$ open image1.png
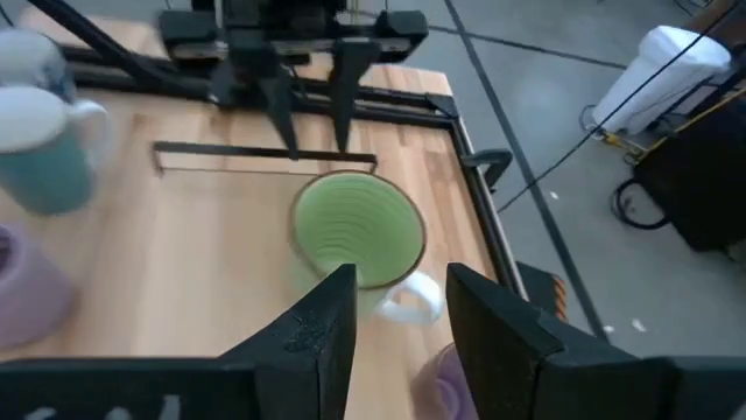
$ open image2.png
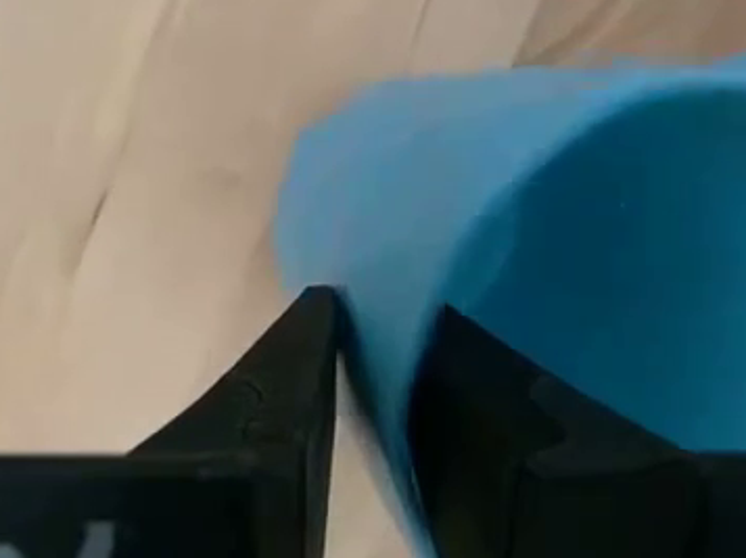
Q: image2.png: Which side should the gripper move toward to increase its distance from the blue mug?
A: left
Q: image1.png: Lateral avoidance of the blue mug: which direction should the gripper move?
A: right
